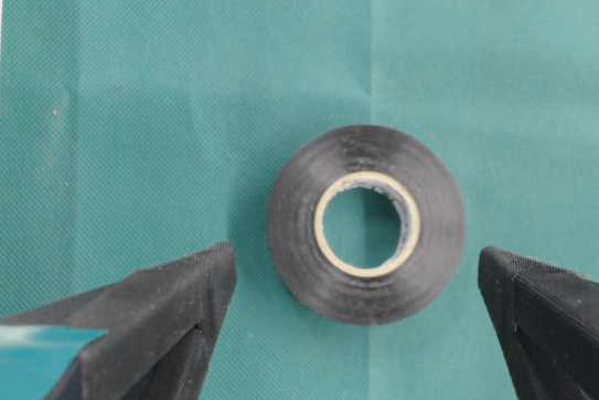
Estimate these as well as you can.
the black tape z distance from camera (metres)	0.24
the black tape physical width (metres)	0.07
